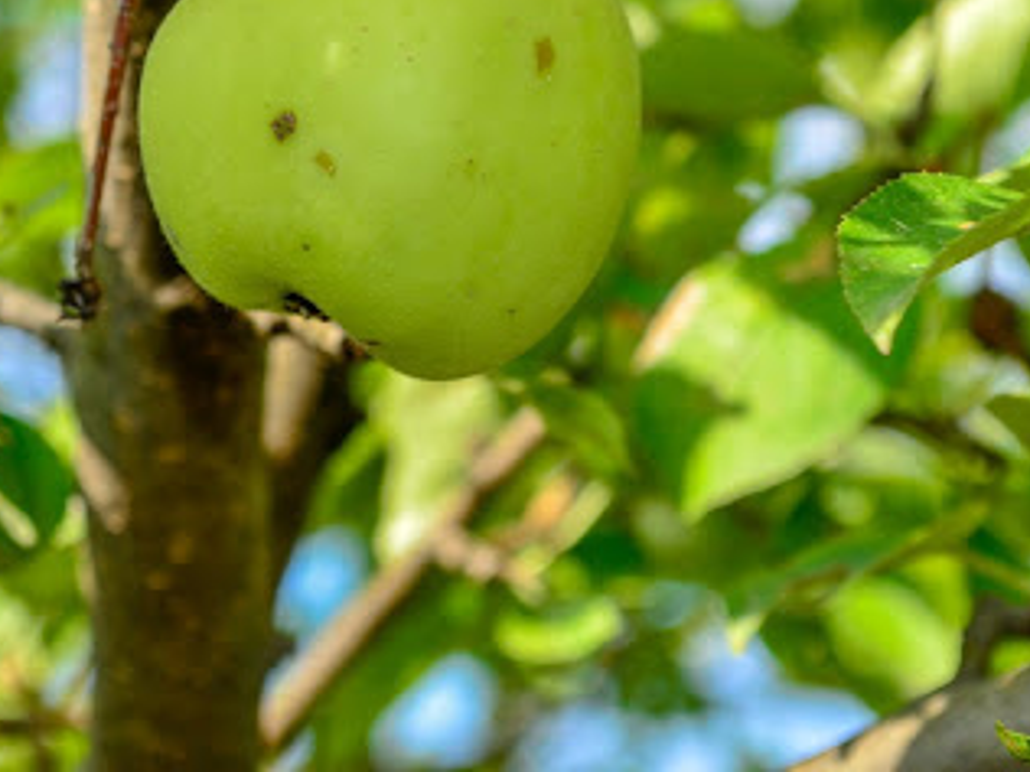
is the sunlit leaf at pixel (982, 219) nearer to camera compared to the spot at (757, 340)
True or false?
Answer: True.
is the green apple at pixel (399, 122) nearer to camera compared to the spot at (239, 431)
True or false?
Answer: True.
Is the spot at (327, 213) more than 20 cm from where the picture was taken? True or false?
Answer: True.
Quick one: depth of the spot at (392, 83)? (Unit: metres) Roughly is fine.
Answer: I'd estimate 0.45 m.
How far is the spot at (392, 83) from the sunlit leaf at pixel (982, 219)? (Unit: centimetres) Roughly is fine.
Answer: Roughly 8 cm in a straight line.
